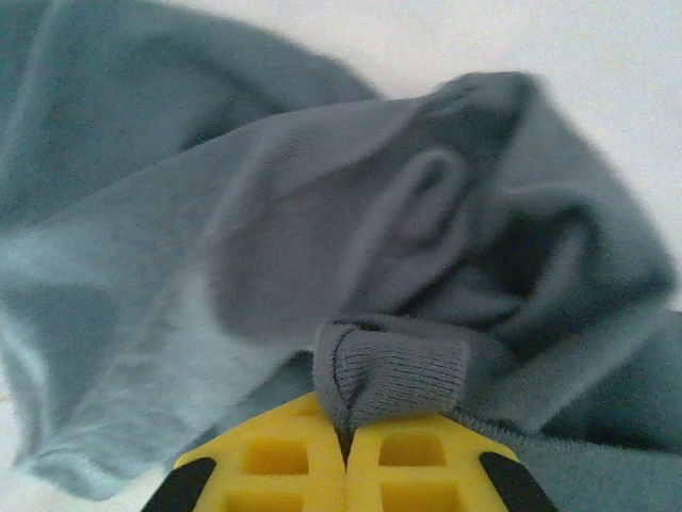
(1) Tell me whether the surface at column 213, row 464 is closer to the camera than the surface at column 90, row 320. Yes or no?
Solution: Yes
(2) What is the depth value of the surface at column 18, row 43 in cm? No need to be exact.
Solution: 15 cm
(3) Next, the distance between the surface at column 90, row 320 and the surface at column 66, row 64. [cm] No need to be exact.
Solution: 9 cm
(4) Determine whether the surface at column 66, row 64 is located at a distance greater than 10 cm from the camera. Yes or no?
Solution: Yes
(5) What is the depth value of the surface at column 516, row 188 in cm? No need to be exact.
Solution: 13 cm
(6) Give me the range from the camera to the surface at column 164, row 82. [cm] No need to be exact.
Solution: 15 cm
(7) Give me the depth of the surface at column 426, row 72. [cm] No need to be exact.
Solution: 14 cm
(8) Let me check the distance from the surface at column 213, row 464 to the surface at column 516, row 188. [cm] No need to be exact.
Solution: 11 cm
